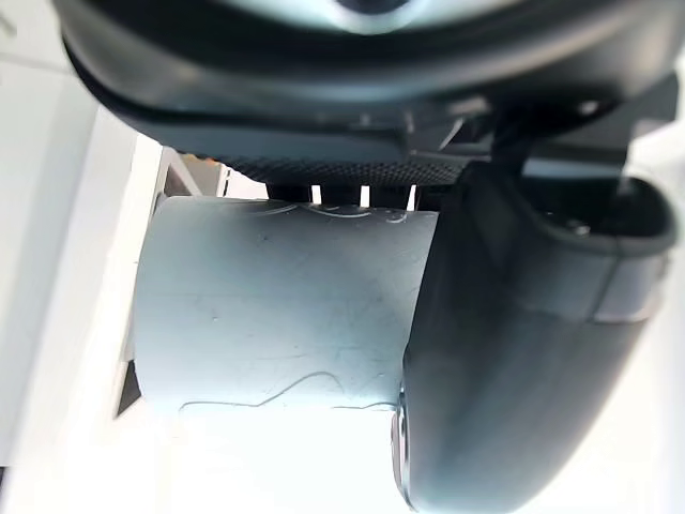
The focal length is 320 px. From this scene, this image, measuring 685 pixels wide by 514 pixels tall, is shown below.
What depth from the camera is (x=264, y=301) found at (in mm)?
82

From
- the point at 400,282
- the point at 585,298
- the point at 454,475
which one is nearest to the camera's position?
the point at 585,298

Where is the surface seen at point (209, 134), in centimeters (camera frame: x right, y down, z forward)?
(-2.6, -2.4, 5.5)

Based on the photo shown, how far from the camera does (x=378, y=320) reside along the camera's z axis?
0.270 ft

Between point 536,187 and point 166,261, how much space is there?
0.085 metres

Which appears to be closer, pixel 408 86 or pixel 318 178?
pixel 408 86

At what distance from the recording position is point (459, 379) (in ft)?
0.180

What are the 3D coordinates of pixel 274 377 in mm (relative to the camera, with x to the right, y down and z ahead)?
(-22, 27, 81)

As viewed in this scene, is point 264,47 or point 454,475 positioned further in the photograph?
point 454,475

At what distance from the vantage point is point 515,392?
49mm

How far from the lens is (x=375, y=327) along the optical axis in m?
0.082

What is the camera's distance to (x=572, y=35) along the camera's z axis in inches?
1.45

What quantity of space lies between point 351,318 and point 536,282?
0.162ft

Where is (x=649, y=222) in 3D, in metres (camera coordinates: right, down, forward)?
(0.039, -0.007, 0.042)

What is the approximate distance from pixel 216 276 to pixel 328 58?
6.0cm

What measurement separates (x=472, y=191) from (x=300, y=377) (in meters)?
0.060

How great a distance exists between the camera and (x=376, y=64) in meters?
0.042

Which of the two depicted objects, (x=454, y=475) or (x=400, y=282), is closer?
(x=454, y=475)

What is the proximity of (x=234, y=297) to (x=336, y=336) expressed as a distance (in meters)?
0.028

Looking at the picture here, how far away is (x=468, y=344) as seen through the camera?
2.04 inches

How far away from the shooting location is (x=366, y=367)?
3.21 inches

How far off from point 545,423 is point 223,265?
7.7 cm

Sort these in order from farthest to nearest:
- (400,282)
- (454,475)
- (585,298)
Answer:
(400,282) > (454,475) > (585,298)
